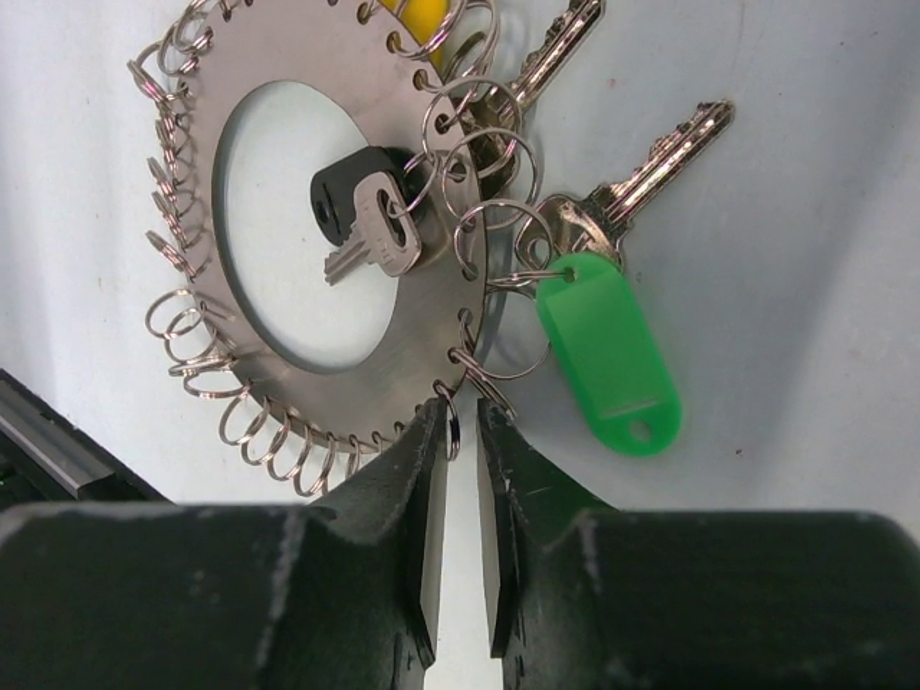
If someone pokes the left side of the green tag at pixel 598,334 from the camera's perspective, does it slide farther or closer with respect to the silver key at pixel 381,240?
farther
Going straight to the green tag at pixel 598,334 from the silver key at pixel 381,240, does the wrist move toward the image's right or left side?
right
